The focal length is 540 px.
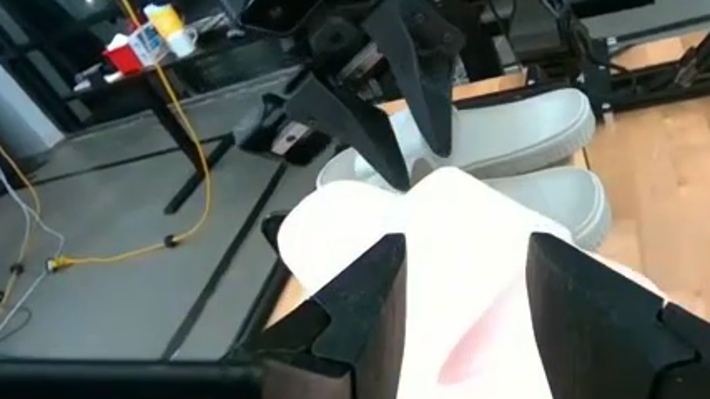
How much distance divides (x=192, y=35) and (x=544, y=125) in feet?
7.443

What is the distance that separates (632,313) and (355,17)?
0.248 metres

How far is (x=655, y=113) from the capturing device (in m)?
0.654

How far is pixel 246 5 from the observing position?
25.7cm

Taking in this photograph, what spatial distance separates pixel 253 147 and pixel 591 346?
0.890 feet

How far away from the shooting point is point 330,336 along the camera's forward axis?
6.7 centimetres

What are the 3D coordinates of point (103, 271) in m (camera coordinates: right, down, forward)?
(-1.258, 0.361, 2.874)

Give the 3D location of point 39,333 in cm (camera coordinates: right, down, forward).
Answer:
(-145.0, 61.4, 266.8)

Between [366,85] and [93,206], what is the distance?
3741 mm

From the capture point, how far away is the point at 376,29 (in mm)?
270

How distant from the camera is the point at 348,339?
6.6 cm

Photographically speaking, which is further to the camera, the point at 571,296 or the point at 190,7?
the point at 190,7

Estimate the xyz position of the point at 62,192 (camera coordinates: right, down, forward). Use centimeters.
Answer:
(-210.1, -6.2, 410.5)

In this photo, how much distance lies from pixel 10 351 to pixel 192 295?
0.968m

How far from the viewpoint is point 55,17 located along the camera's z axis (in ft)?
14.003

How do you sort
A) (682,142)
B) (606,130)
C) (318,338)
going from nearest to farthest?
(318,338) < (682,142) < (606,130)

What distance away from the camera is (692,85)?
0.633 meters

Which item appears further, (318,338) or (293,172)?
(293,172)

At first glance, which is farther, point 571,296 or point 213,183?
point 213,183

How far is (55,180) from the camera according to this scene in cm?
437.9

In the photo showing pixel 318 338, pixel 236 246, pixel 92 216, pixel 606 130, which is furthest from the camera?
pixel 92 216

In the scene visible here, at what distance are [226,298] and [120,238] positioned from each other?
46.86 inches

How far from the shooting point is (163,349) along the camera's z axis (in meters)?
2.151
